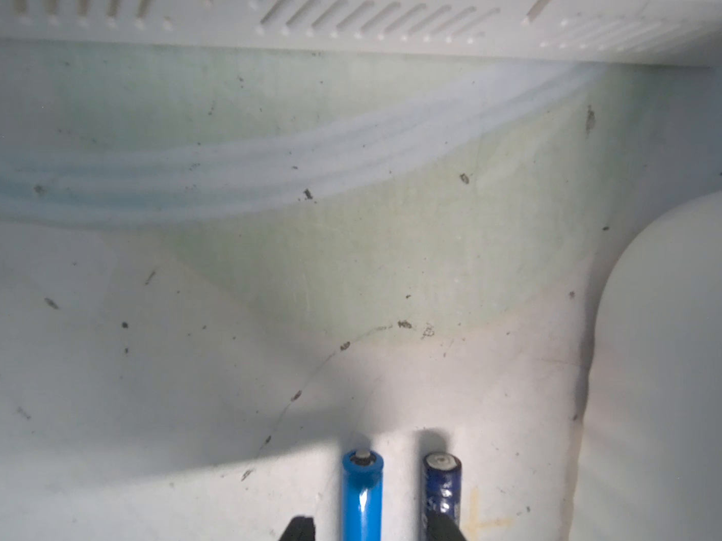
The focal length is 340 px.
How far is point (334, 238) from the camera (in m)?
0.11
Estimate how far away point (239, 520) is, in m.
0.12
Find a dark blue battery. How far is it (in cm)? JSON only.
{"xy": [440, 464], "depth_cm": 11.6}
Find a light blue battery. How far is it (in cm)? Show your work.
Pixel: (362, 462)
Opposite edges: (341, 528), (380, 529)
Size in pixels = sqrt((380 - 341)^2 + (529 - 528)^2) = 39 px
Real size: about 1.3 cm
Distance = focal length * real size / size in pixels = 340 * 1.3 / 39 = 11.3 cm
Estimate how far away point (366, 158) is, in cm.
10.4
